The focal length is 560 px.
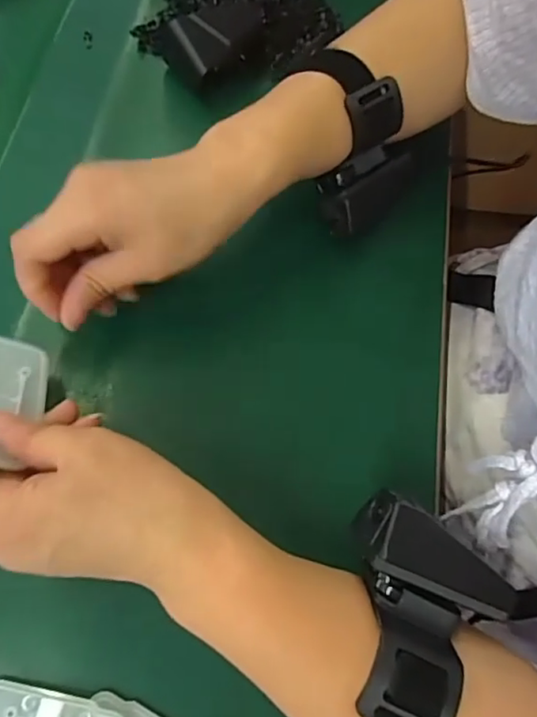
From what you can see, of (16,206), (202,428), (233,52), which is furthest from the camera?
(16,206)

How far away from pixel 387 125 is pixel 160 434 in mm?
214

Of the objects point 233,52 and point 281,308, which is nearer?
point 281,308

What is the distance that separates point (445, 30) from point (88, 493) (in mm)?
317

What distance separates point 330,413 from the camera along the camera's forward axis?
328mm

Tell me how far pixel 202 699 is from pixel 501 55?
359mm

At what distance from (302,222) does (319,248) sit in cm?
1.9

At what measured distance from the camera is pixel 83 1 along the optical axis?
0.46 meters

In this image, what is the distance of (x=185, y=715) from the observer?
25.5 cm

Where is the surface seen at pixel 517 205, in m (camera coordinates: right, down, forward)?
(0.293, -0.185, 0.692)

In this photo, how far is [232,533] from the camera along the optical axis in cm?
22.0

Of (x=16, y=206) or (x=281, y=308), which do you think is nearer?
(x=281, y=308)

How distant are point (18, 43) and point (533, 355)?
44.0cm

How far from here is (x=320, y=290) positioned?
345 millimetres

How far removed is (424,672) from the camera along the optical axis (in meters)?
0.21

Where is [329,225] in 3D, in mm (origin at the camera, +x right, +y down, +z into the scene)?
(35, -82, 344)

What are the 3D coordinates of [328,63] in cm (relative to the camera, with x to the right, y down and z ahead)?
(3.0, -15.9, 30.2)

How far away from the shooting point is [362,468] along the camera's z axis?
0.32 m

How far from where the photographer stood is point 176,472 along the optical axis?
0.23m

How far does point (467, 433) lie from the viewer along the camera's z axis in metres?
0.35

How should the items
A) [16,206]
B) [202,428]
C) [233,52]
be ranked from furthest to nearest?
[16,206] → [233,52] → [202,428]

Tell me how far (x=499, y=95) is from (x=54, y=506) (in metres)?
0.32
